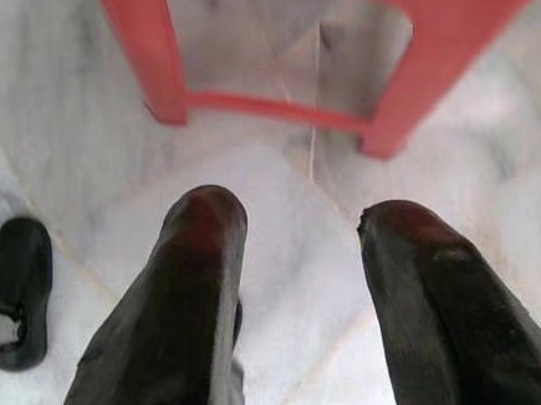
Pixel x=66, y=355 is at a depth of 65.1 cm.
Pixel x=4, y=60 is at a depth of 66.7 cm.
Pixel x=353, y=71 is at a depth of 66.5 cm.
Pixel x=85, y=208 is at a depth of 65.6 cm.
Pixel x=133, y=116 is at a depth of 66.3 cm.
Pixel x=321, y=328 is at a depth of 65.1 cm.
